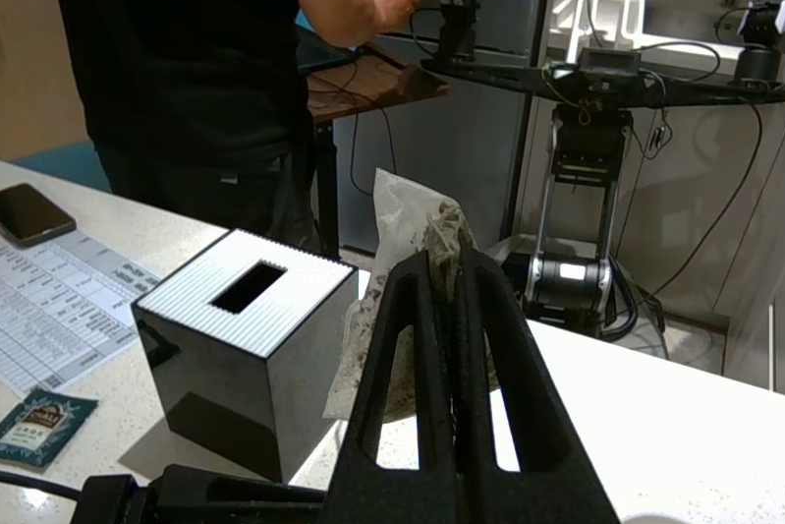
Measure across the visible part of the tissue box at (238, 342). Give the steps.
True size ≈ 19.5 cm
Endpoints: (205, 447), (271, 241)
Size in pixels = √((271 - 205)² + (447 - 241)²) = 216 px
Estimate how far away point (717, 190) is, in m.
1.544
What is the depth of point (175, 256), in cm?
81.1
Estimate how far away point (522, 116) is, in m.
1.616
